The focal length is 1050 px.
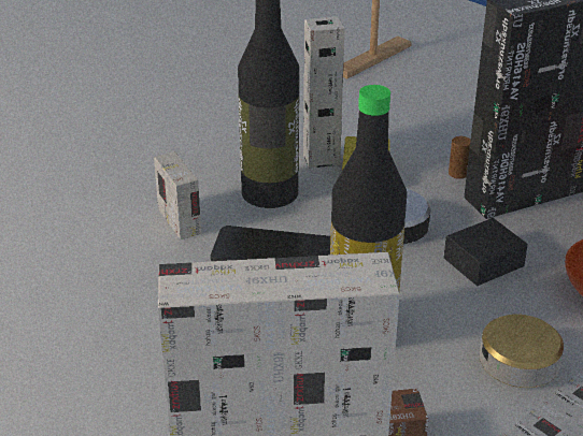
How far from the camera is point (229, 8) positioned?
187.5 centimetres

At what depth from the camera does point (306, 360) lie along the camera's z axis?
826 mm

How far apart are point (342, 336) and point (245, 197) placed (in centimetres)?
58.3

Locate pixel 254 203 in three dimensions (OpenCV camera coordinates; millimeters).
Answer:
(-48, -19, 1369)

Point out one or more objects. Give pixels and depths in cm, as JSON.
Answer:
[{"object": "box", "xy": [178, 194], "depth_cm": 127.1}, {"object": "can", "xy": [521, 350], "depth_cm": 109.7}, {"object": "phone", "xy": [266, 244], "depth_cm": 129.0}]

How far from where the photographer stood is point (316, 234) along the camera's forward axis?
51.44 inches

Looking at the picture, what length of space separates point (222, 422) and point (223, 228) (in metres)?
0.485

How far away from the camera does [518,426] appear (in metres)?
1.057

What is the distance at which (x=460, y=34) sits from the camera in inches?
70.30

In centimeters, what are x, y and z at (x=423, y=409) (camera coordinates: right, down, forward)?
(12.7, 18.6, 102.0)

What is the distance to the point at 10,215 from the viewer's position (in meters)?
1.353

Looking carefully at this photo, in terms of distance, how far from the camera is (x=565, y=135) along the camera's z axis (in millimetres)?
1324

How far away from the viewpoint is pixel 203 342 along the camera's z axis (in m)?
0.806
